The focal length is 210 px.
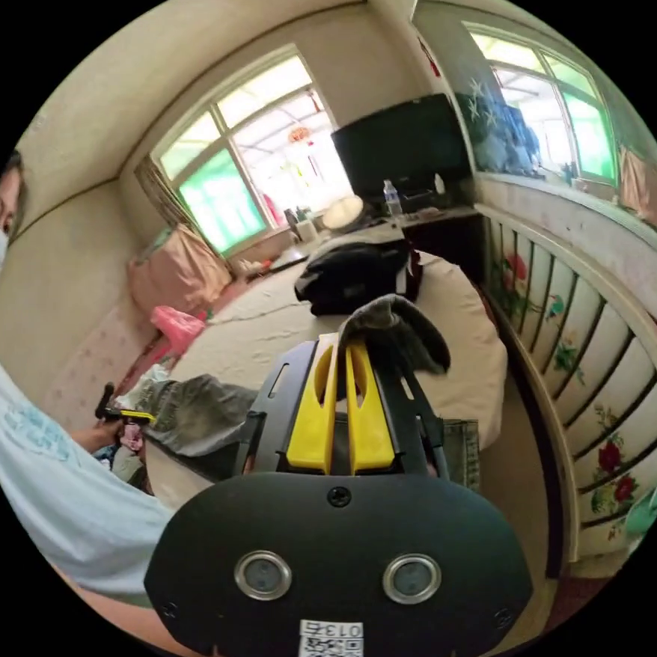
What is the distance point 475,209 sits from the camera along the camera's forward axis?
0.87 metres

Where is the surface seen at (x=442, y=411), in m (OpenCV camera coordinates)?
(0.188, 0.135, 0.298)

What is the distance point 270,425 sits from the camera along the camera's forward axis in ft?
0.22

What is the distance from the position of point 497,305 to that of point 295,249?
1.36 metres

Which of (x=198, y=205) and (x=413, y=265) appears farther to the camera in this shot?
(x=198, y=205)

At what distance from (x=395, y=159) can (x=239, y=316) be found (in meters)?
1.33

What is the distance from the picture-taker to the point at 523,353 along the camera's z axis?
707mm

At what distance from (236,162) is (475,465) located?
2349 millimetres

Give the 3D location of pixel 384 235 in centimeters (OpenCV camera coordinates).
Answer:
(15.6, -26.6, 55.3)

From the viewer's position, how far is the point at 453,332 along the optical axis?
40.8 centimetres

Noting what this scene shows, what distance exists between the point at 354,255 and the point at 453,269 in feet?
1.11

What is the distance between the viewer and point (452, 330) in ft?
1.36

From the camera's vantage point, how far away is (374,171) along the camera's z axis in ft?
3.87

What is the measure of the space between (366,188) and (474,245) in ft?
2.73

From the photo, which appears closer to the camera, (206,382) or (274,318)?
(206,382)

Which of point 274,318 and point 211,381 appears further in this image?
point 274,318

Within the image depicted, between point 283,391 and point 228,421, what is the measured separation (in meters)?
0.47

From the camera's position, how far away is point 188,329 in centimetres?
113.3

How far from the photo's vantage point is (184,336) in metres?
1.10

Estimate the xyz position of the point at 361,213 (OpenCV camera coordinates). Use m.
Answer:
(0.218, -0.775, 1.289)

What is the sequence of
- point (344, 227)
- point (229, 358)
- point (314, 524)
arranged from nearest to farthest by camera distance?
point (314, 524), point (229, 358), point (344, 227)

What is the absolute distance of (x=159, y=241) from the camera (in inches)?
61.56

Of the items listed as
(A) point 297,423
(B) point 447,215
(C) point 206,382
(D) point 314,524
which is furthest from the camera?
(B) point 447,215
